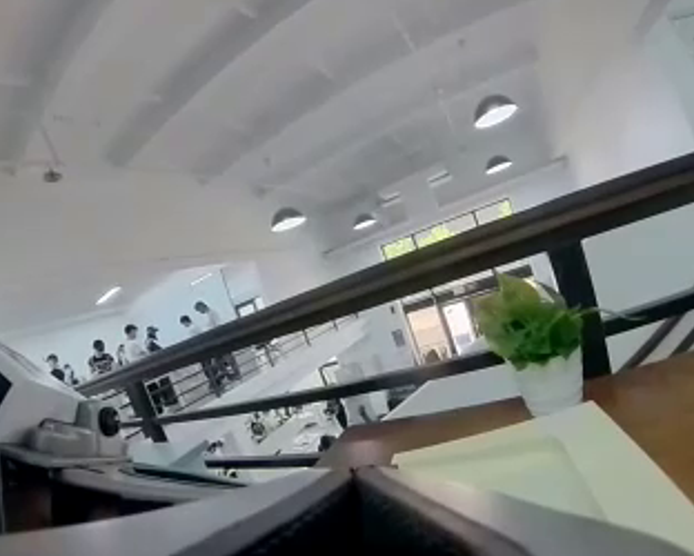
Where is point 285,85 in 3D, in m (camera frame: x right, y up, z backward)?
(-0.730, 2.313, -3.765)

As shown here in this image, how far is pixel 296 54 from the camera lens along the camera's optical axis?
3346 millimetres

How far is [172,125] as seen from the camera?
372.3 cm

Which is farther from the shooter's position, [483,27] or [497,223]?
[483,27]

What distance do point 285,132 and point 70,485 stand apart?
4.960m

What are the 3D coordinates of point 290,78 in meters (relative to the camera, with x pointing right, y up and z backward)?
(-0.663, 2.343, -3.671)

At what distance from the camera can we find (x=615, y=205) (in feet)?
1.458

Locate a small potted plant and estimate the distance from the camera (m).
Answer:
(537, 343), 0.379 m

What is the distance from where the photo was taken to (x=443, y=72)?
4059 millimetres

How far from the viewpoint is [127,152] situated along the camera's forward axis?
150.46 inches

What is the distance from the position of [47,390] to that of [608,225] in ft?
2.210

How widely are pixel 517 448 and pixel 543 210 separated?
0.369m

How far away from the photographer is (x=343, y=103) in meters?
4.272

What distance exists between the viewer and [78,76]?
2.391 metres

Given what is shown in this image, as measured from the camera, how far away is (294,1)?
8.871 feet

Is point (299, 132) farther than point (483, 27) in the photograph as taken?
Yes

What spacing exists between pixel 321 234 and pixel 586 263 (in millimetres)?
5868

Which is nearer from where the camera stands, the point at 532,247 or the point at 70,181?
the point at 532,247
